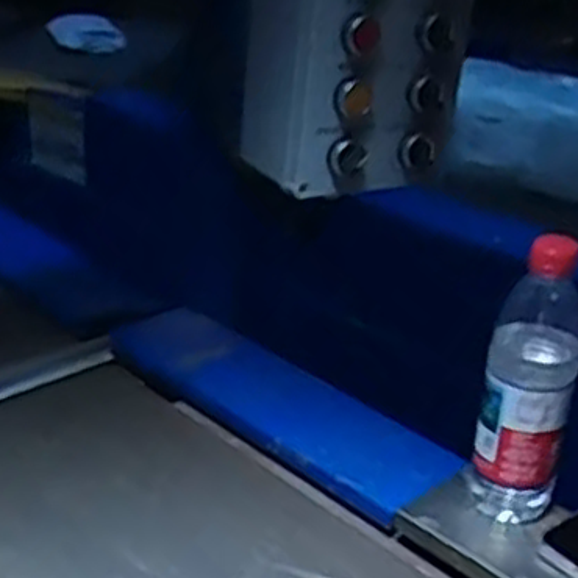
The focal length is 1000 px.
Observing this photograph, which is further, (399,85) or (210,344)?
(210,344)

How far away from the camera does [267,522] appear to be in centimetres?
81.0

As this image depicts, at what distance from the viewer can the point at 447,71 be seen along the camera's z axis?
32.29 inches

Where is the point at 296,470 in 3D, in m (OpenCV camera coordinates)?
(0.006, 0.161, 0.876)

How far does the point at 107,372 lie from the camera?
1040 millimetres

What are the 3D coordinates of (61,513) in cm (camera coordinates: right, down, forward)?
(-18.8, 18.6, 80.3)

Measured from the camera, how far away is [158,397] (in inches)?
38.37

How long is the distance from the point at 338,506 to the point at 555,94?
2.917 ft

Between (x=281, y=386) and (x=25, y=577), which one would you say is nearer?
(x=25, y=577)

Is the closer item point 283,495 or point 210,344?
point 283,495

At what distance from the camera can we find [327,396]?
91.4 centimetres

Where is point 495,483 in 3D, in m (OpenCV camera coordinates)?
(0.161, 0.153, 0.789)

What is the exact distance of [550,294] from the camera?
2.406ft

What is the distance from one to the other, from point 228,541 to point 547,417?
0.261 meters

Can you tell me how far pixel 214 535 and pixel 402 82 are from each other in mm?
389

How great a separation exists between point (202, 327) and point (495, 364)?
0.344 metres

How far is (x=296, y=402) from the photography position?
911 mm

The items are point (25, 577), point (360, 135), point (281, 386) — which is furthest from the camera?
point (281, 386)

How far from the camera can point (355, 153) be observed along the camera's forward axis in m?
0.813

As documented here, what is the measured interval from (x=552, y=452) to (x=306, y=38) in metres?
0.360

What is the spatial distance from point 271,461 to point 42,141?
51.28 inches

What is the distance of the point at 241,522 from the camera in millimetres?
810

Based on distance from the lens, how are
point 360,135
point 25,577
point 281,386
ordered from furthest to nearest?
point 281,386 > point 360,135 > point 25,577
